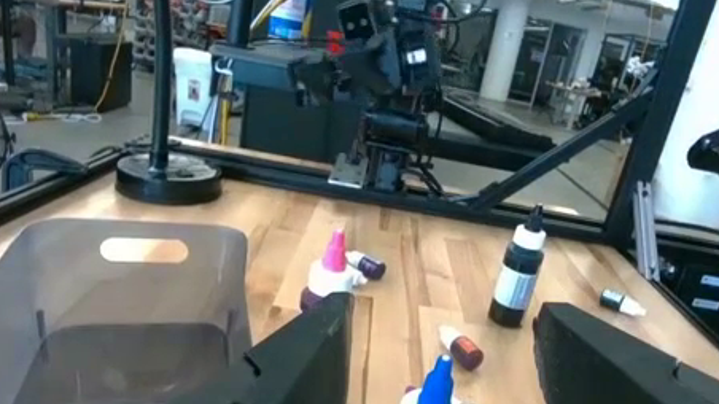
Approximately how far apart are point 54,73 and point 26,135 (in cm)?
74.6

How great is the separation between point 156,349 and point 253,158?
0.533 m

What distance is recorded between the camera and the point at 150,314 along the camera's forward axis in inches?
15.79

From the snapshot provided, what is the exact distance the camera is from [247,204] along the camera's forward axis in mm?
718

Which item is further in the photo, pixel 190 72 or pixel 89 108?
pixel 89 108

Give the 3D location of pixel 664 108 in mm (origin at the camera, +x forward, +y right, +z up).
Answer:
(754, 464, 142)

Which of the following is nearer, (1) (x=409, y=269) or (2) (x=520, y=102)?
(1) (x=409, y=269)

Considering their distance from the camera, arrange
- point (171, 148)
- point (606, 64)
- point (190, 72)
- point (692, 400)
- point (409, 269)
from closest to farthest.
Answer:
point (692, 400)
point (409, 269)
point (171, 148)
point (190, 72)
point (606, 64)

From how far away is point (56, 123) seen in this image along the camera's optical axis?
3615 millimetres

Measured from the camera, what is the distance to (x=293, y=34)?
1689 millimetres

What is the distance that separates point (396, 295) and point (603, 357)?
45.7cm

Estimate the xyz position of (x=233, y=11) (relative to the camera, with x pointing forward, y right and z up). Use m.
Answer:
(1.285, -0.300, 0.455)

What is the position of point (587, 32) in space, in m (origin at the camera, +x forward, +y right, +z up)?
(4.116, 1.864, 1.381)

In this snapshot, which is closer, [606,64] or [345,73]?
[345,73]

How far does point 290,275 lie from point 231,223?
0.146 m

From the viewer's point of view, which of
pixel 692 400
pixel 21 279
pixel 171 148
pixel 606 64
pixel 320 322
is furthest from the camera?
pixel 606 64

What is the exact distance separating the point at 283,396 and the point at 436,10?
550mm

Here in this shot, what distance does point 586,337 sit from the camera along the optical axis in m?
0.081

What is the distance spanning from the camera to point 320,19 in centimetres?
175.1

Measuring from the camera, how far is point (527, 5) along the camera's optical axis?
159.02 inches

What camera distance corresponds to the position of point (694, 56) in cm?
72.3

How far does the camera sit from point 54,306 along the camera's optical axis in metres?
0.381

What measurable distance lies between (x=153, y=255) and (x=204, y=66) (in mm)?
1177
